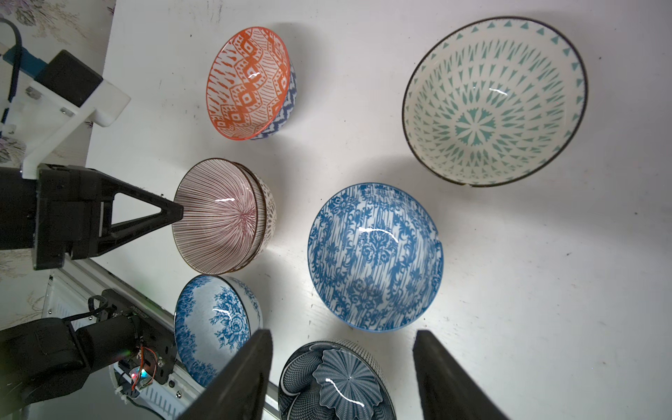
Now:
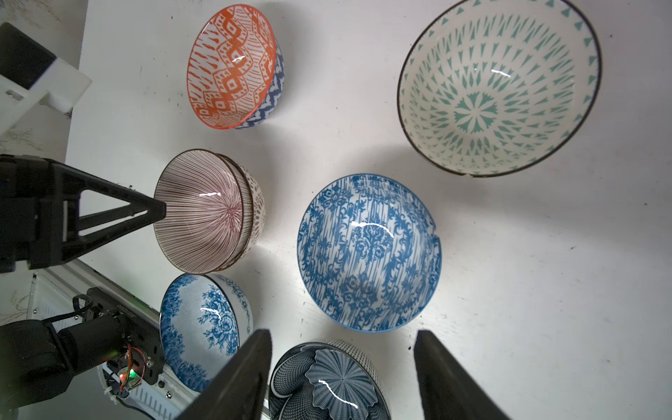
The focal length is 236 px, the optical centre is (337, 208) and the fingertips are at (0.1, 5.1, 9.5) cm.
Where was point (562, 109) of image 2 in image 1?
[554, 125]
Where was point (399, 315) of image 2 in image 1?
[403, 316]
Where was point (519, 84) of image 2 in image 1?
[515, 101]
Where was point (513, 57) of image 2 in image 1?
[509, 77]
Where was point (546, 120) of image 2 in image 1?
[540, 135]
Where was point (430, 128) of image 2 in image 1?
[432, 141]
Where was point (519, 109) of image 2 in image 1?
[516, 124]
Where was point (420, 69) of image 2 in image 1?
[423, 88]
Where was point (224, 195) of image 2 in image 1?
[237, 201]
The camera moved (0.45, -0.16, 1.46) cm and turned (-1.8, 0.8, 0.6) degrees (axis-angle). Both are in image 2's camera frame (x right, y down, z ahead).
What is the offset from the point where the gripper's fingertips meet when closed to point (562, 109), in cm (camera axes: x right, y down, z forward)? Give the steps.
Match in image 1: (554, 125)
Lens distortion: small, but non-square pixels can throw off triangulation
Depth by eye ≈ 15.3 cm
Right of the camera ≈ 14.7 cm
Down from the camera ≈ -6.1 cm
From the fingertips = (right, down, depth) − fingertips = (14.7, -6.1, 15.3) − (0.1, 5.1, 9.5) = (14.6, -11.2, 5.8) cm
If I closed now, would that point be between the fingertips? no
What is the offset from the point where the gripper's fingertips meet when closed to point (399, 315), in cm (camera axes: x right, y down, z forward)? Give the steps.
Match in image 1: (403, 316)
Lens distortion: small
Corrected for the turn = (403, 316) rotated by (1.8, -0.8, -0.6) degrees = (400, 306)
Parallax in y = 306 − 315 = -9 px, too small to triangulate
Depth by eye ≈ 18.1 cm
Right of the camera ≈ 4.8 cm
Down from the camera ≈ 7.7 cm
From the fingertips = (right, down, depth) − fingertips = (4.8, 7.7, 18.1) − (0.1, 5.1, 9.5) = (4.7, 2.6, 8.6) cm
If I closed now, would that point be between the fingertips? no
